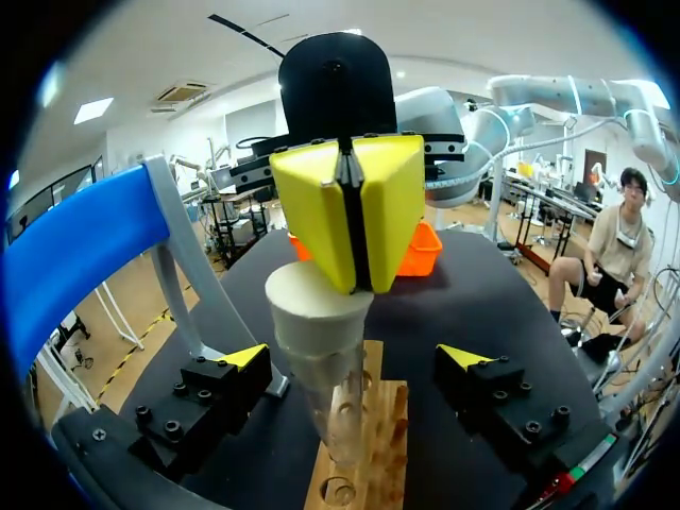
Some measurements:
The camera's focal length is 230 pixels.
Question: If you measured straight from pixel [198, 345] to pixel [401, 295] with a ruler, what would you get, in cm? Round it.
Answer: Somewhere around 34 cm.

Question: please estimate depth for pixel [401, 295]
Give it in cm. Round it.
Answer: Estimated at 39 cm.

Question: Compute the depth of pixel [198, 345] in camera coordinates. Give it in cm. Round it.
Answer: Roughly 26 cm.

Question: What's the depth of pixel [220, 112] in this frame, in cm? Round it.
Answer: It's roughly 396 cm from the lens.

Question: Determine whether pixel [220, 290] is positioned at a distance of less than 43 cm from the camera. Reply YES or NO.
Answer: YES

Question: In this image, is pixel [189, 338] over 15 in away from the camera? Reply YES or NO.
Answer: NO

